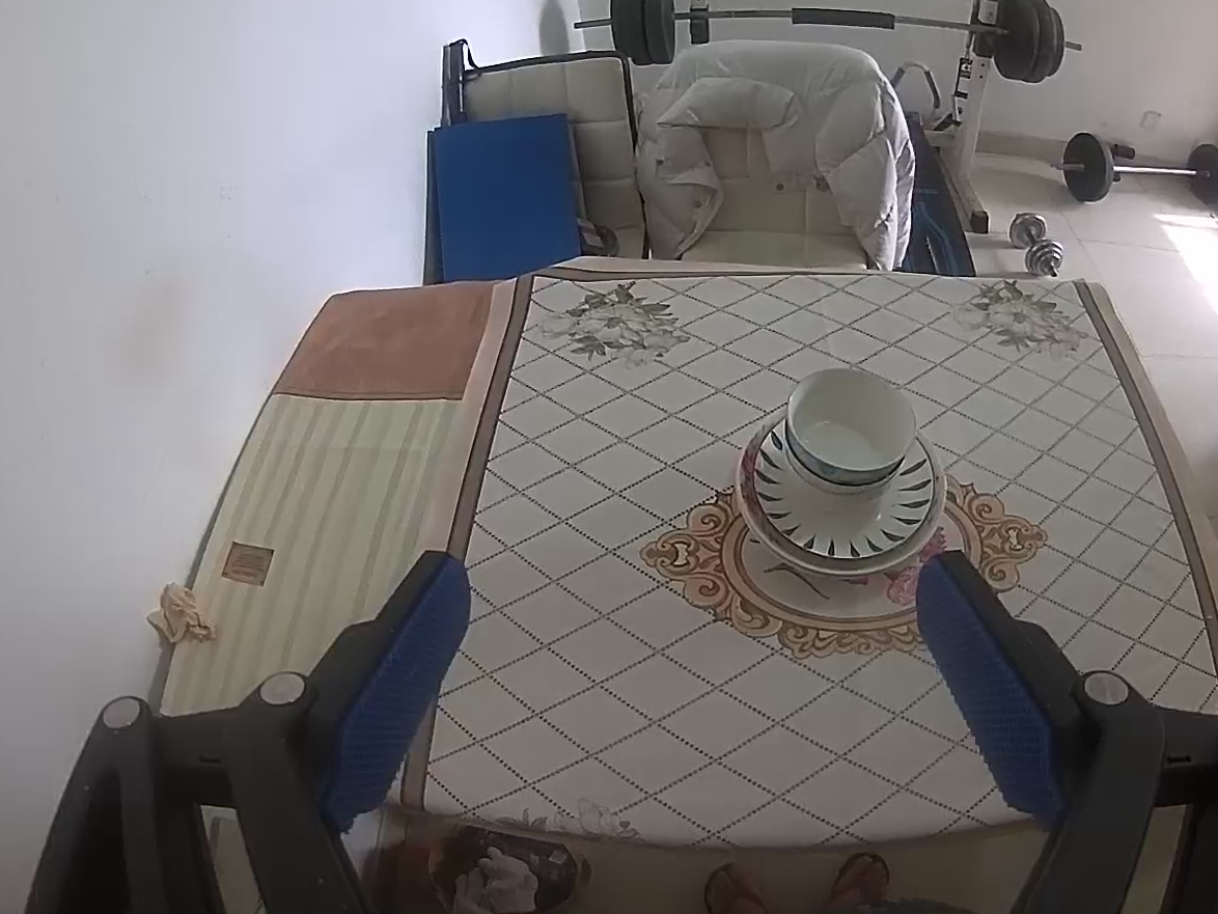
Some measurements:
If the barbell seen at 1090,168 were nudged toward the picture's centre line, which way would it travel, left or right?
Left.
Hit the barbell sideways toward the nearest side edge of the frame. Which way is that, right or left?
Right.
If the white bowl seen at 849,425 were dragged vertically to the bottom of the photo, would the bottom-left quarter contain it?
No.
